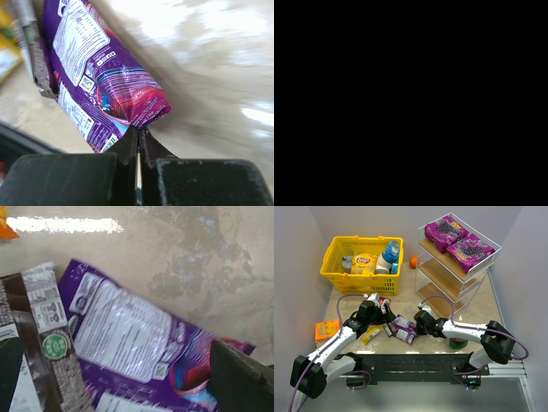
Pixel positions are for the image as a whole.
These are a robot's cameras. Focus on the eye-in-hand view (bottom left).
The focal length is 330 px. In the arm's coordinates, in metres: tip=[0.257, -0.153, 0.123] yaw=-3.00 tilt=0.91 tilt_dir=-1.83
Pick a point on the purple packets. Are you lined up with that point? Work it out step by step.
Purple packets: at (127, 340)
Going straight down, the gripper lands at: (68, 325)
Error right in the image ≈ 0.045 m
Error up in the image ≈ -0.013 m
Image right, in the arm's axes = (cos(yaw), sin(yaw)) = (cos(-3.00), sin(-3.00)) = (-0.990, -0.141)
Image up, in the arm's axes = (-sin(yaw), cos(yaw)) = (0.141, -0.990)
Move = error right × image right + error up × image up = 0.045 × (-0.990, -0.141) + (-0.013) × (0.141, -0.990) = (-0.046, 0.007) m
Goal = tip + move = (0.257, -0.153) + (-0.046, 0.007) = (0.211, -0.146) m
Length of the move = √((-0.046)² + 0.007²) = 0.047 m
Lined up (within 0.02 m)? 0.047 ≥ 0.02, so no
